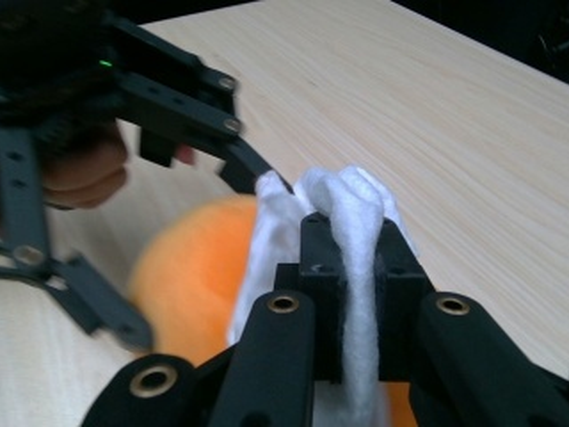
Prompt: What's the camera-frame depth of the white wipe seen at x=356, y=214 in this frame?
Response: ~0.089 m.

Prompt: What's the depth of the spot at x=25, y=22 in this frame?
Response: ~0.130 m.

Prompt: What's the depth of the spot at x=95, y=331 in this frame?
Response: ~0.121 m.

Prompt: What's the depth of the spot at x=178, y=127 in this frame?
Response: ~0.162 m.

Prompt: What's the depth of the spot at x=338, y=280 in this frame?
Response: ~0.074 m.

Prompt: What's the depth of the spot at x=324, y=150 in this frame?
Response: ~0.334 m.

